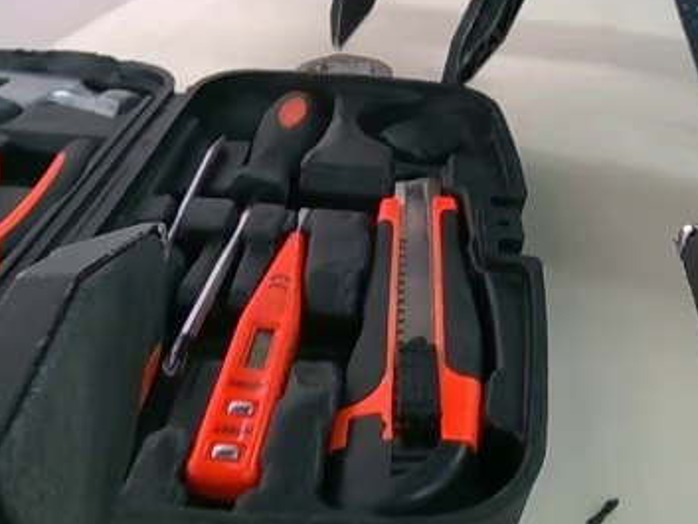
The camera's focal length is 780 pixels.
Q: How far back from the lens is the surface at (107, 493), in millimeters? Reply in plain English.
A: Seen from the camera, the surface at (107, 493) lies at a depth of 82 millimeters.
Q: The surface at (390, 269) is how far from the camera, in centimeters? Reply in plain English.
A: From the viewpoint of this photo, the surface at (390, 269) is 25.2 centimeters away.
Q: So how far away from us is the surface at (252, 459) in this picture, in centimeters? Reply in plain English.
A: From the lens, the surface at (252, 459) is about 18.5 centimeters away.
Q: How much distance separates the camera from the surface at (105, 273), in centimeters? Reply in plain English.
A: The camera sees the surface at (105, 273) at a depth of 8.2 centimeters.
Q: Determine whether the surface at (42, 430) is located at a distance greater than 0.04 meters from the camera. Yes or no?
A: Yes.
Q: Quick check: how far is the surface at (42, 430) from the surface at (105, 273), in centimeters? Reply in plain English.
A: The 3D distance between the surface at (42, 430) and the surface at (105, 273) comes to 2.0 centimeters.
